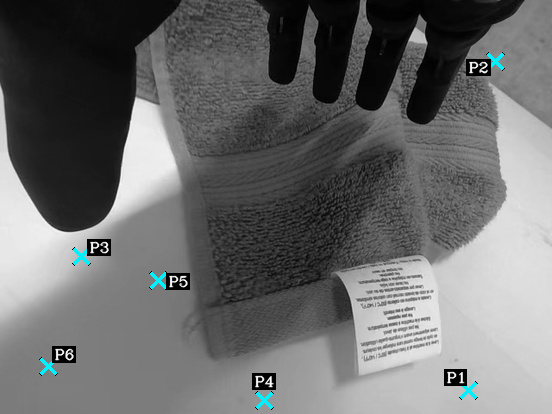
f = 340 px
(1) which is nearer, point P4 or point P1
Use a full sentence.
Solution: Of point P4 and point P1, the camera is closer to point P4.
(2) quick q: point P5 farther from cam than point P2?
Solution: nope
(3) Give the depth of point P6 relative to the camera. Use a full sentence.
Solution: As far as I can tell, point P6 is 203 mm from the camera.
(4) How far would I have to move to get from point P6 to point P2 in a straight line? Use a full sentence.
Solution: The straight-line distance between point P6 and point P2 is 715 mm.
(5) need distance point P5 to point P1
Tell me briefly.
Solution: Straight-line distance, point P5 to point P1: 265 mm.
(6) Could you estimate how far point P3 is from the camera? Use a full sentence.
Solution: The camera's distance to point P3 comes out to 233 mm.
